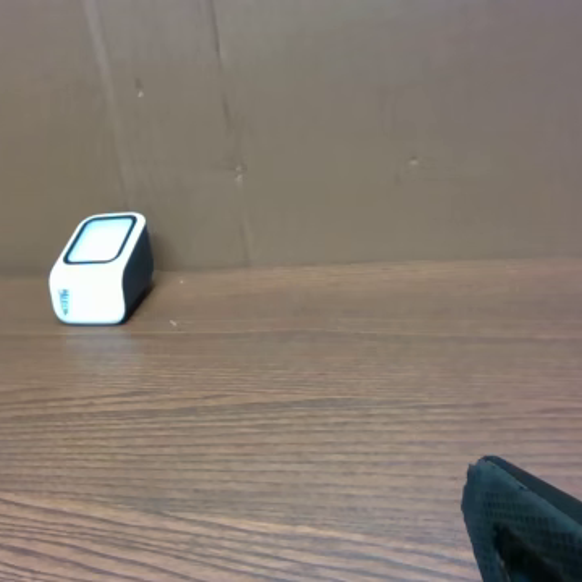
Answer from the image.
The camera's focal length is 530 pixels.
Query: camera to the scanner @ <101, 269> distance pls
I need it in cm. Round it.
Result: 56 centimetres
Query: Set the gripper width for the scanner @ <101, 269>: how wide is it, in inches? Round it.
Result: 5 inches
